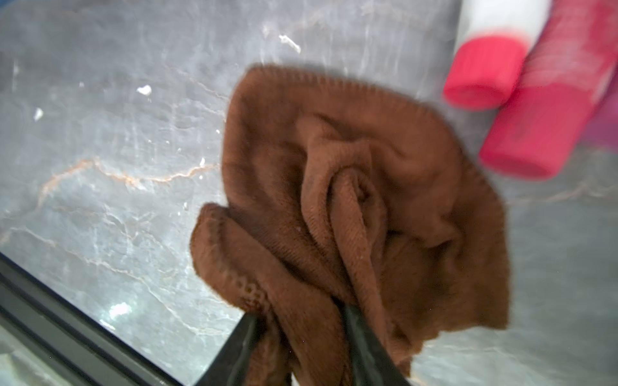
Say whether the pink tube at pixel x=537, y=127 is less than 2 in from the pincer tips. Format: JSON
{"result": false}
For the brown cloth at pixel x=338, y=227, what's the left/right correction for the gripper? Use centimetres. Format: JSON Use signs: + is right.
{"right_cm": 1.4}
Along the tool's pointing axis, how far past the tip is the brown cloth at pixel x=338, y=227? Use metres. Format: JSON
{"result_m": 0.012}
